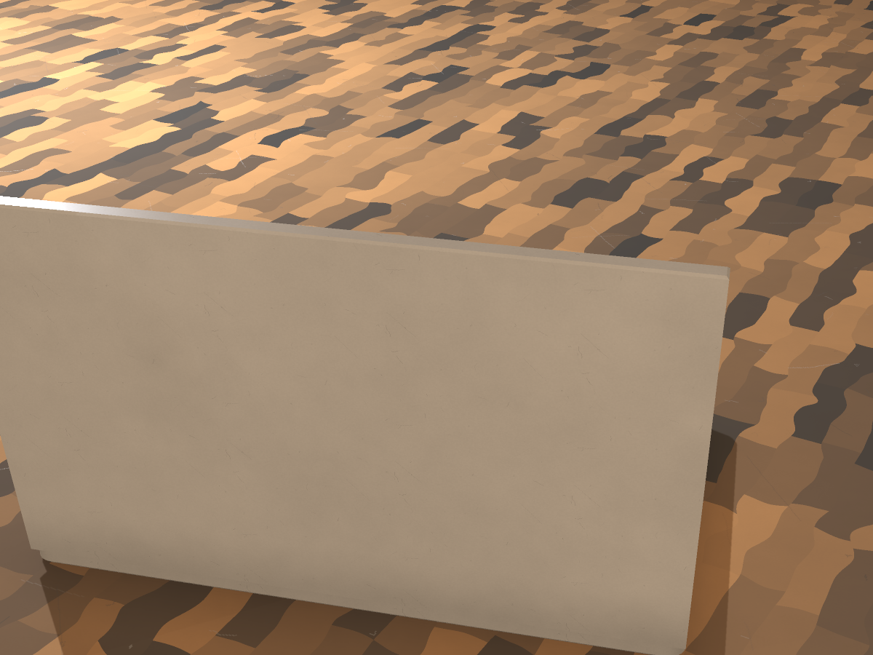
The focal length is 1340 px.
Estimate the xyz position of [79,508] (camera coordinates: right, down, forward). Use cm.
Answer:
(-16.4, 8.3, 61.7)

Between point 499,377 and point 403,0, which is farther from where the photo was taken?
point 403,0

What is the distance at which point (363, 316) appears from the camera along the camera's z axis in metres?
0.518

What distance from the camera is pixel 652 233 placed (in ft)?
3.361

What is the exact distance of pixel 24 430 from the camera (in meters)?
0.596

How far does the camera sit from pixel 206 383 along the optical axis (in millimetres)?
556

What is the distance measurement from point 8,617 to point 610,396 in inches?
11.67

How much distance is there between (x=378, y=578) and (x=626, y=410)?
152mm

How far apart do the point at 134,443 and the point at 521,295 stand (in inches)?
7.71

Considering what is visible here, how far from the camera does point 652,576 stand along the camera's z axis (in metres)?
0.560

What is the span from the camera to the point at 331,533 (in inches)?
23.20

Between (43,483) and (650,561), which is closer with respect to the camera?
(650,561)

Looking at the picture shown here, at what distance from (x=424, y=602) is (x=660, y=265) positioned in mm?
207

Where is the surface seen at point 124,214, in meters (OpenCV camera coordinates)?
(-0.120, -0.044, 0.519)

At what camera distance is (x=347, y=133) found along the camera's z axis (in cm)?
123.5

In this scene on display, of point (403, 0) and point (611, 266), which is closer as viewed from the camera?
point (611, 266)

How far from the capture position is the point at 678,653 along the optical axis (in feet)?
1.923

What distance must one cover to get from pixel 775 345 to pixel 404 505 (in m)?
0.375

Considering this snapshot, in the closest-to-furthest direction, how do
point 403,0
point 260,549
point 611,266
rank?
point 611,266, point 260,549, point 403,0

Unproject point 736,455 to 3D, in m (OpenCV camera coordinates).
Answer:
(0.165, 0.070, 0.738)

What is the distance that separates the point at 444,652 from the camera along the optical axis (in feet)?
1.934

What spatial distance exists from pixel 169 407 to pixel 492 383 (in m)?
0.143

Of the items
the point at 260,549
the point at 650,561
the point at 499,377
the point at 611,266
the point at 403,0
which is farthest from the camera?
the point at 403,0
